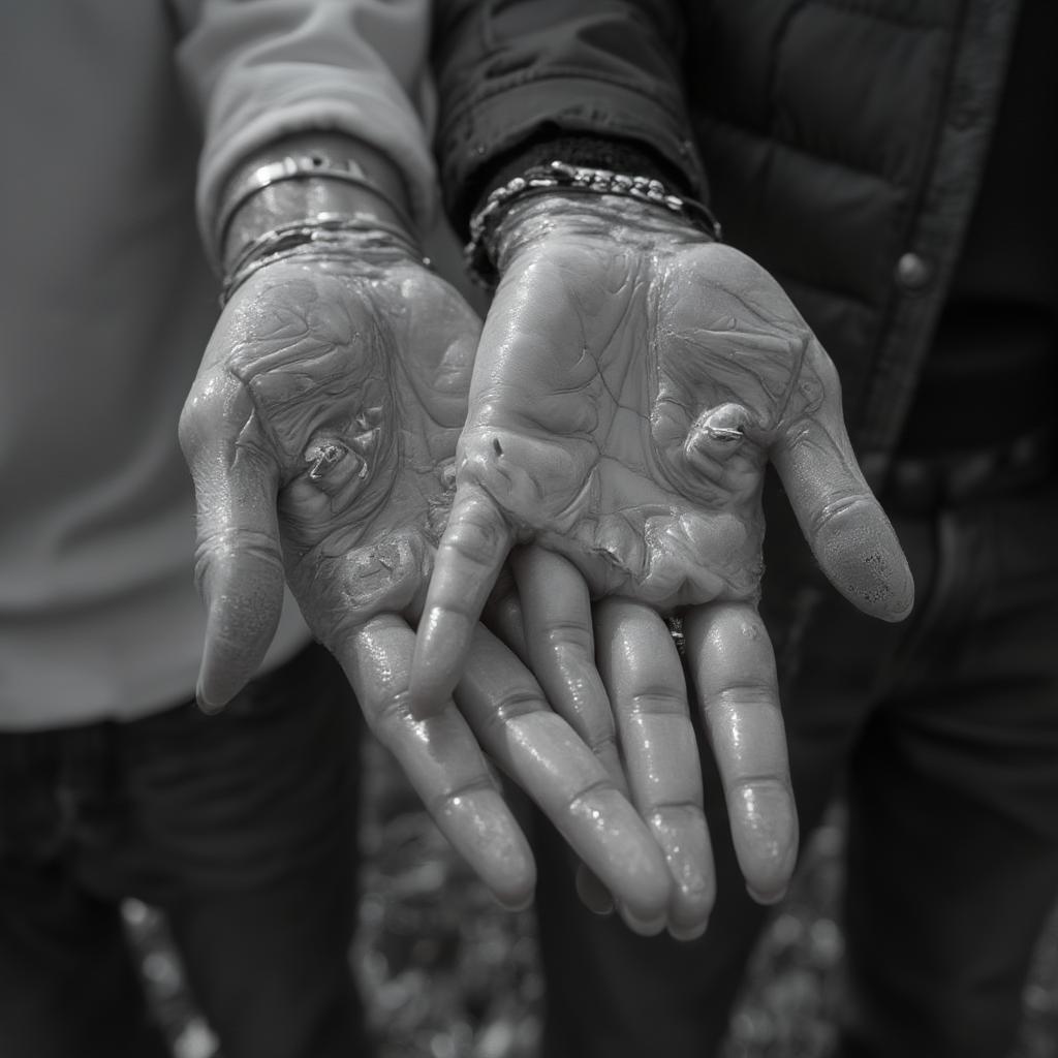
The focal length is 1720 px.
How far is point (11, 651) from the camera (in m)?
0.476
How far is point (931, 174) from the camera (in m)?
0.459
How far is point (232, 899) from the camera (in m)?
0.524
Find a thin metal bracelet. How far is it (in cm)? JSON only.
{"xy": [571, 184], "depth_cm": 45.4}
